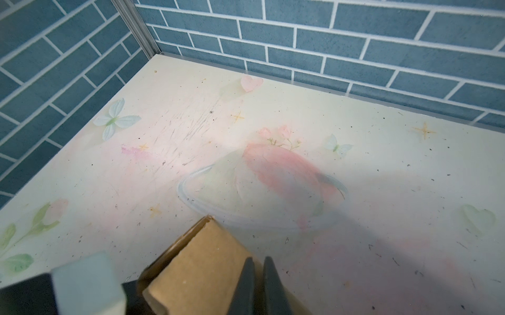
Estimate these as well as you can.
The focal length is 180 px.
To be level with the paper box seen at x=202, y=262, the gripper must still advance 0.6 centimeters.
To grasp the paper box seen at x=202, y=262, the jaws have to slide left.
